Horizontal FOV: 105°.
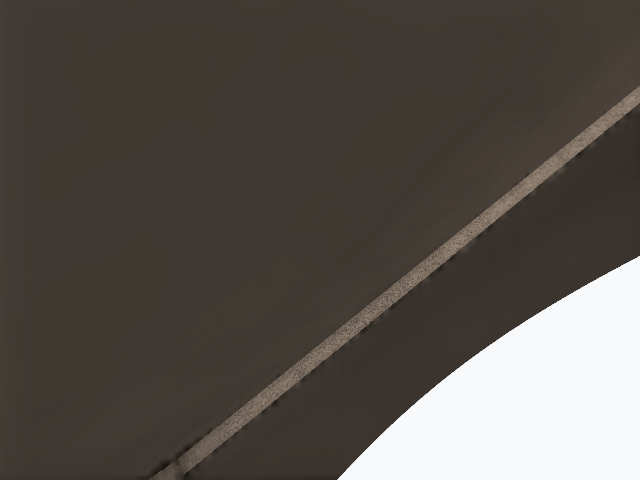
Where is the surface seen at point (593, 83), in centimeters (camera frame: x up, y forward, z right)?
(25.0, 39.4, 43.7)

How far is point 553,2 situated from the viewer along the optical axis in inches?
5.11

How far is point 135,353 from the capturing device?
138 millimetres

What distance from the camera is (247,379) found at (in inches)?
20.73

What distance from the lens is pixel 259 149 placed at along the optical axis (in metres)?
0.084

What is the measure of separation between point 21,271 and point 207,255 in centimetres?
5.4

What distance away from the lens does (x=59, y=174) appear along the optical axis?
0.055 metres

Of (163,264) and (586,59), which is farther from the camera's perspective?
(586,59)

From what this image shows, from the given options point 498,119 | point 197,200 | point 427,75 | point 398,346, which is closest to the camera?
point 398,346

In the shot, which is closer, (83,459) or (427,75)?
(427,75)

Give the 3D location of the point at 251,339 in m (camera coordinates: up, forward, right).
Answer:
(-0.113, 0.280, -0.078)

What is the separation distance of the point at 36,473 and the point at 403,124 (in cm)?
35.0

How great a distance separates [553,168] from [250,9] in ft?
5.912

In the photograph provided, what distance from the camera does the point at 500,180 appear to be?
63.6 cm

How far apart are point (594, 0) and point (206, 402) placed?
0.627 meters

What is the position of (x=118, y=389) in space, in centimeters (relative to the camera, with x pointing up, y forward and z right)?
(-9.7, 16.1, -13.1)

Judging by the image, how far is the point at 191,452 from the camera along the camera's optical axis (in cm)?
115.3

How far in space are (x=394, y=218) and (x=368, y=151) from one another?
149 mm

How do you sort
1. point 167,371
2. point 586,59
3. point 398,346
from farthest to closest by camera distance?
point 586,59, point 167,371, point 398,346

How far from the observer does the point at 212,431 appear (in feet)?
3.830

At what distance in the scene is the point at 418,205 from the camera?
288 millimetres
